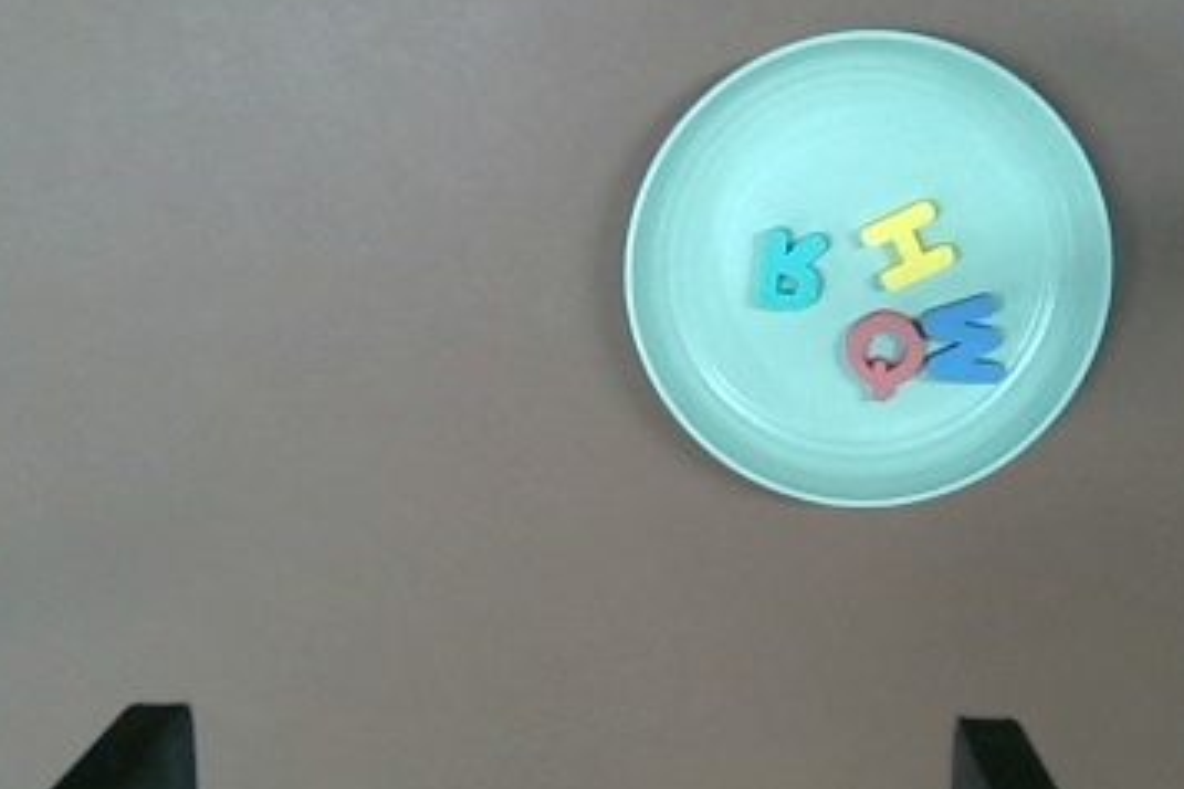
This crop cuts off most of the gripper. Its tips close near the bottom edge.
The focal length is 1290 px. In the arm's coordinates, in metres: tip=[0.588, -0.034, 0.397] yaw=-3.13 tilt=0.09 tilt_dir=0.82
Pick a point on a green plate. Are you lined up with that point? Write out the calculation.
Green plate: at (714, 183)
Going straight down, the gripper lands at: (693, 295)
Offset right in the image ≈ 0.010 m
Offset up in the image ≈ 0.048 m
Image right, in the arm's axes = (cos(yaw), sin(yaw)) = (cos(-3.13), sin(-3.13)) = (-1.000, -0.012)
Image up, in the arm's axes = (-sin(yaw), cos(yaw)) = (0.012, -1.000)
Move = offset right × image right + offset up × image up = 0.010 × (-1.000, -0.012) + 0.048 × (0.012, -1.000) = (-0.009, -0.048) m
New position = tip + move = (0.588, -0.034) + (-0.009, -0.048) = (0.579, -0.082) m
Distance to move = √((-0.009)² + (-0.048)²) = 0.049 m
Lined up (within 0.02 m)? 0.049 ≥ 0.02, so no
